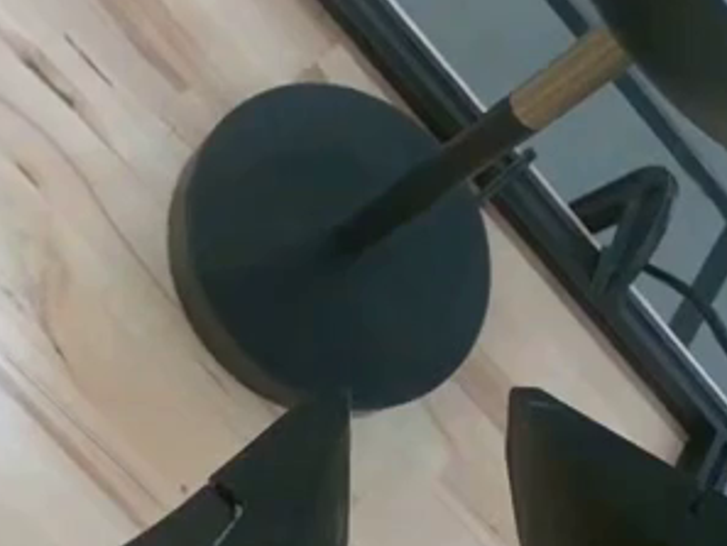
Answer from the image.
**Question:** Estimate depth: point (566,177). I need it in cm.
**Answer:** The depth is 173.9 centimetres.

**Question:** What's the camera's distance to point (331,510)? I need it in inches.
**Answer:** I'd say 3.2 inches.

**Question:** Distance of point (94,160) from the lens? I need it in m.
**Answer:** Around 0.332 metres.

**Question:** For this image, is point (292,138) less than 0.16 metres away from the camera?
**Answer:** No

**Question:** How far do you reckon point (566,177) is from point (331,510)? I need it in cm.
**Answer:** Roughly 173.3 centimetres in a straight line.

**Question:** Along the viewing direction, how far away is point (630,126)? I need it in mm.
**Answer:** I'd say 1911 millimetres.

